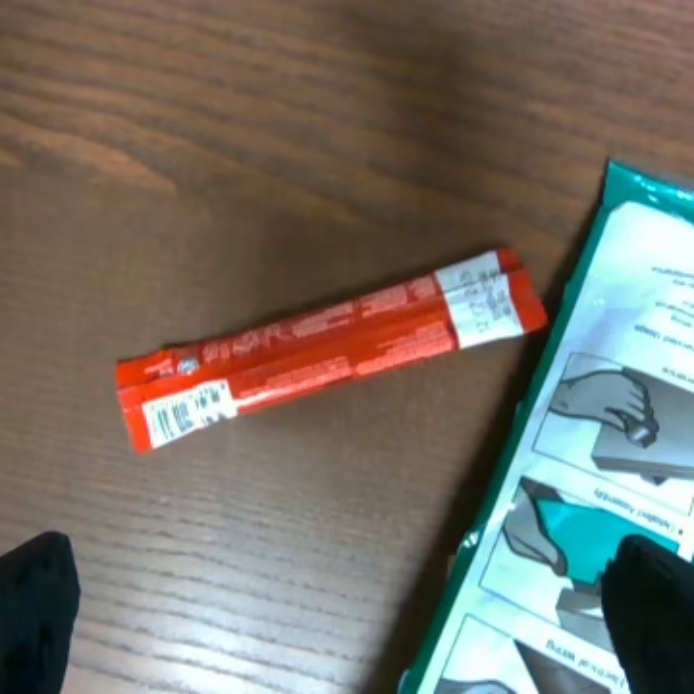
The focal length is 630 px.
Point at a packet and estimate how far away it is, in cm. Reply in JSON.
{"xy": [197, 384], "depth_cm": 22.5}
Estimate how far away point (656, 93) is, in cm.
25.0
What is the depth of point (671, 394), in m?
0.205
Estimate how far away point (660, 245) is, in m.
0.223
